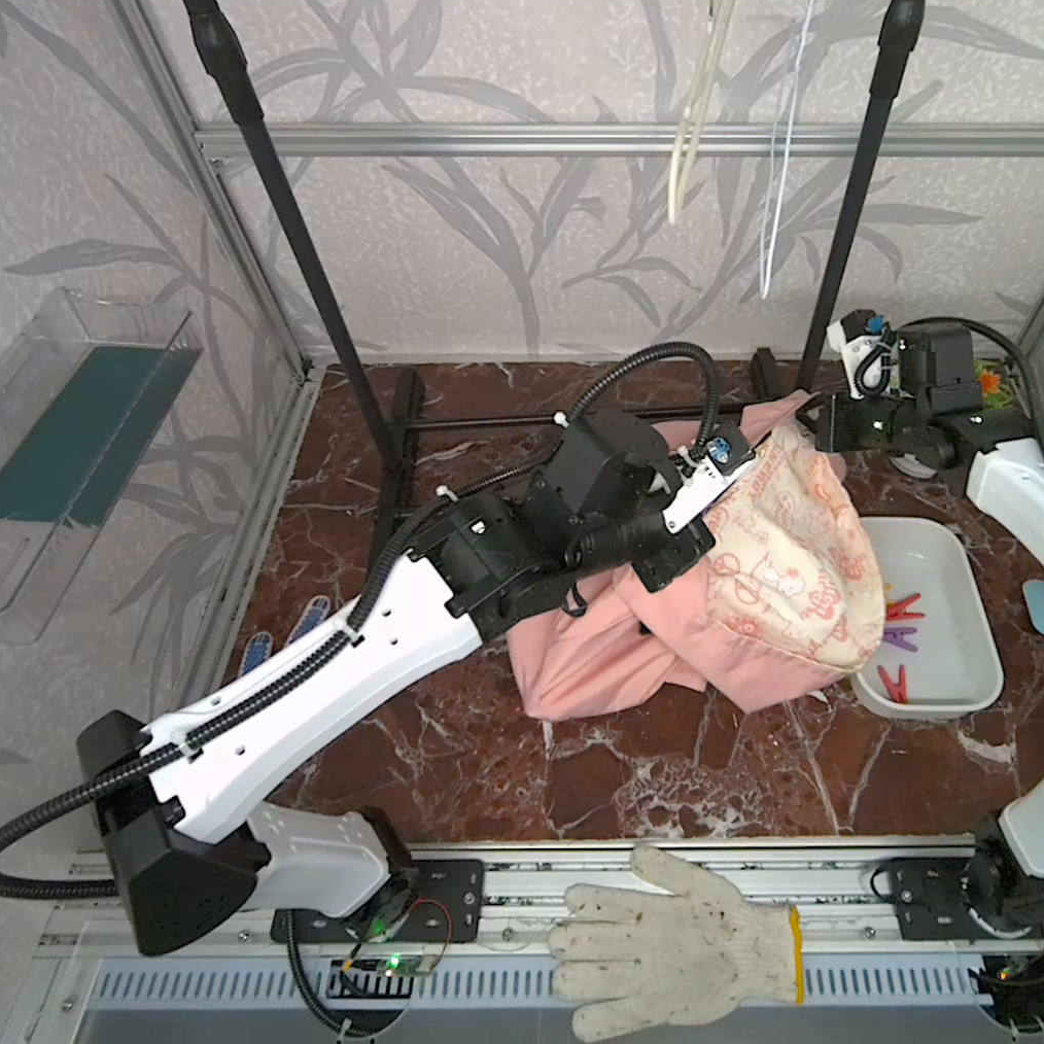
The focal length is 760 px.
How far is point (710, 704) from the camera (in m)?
0.881
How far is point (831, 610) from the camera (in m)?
0.768
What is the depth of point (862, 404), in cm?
78.3
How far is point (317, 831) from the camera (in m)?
0.567
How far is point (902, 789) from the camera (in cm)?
82.5
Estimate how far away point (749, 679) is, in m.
0.733
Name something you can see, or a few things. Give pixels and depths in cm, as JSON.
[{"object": "red clothespin", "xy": [895, 689], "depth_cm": 87.9}]
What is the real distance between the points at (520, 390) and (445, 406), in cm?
11.9
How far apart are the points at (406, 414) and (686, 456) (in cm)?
68.2
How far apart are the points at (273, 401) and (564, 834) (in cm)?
81.0
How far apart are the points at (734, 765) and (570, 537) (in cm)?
48.1
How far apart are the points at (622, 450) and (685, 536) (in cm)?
13.3
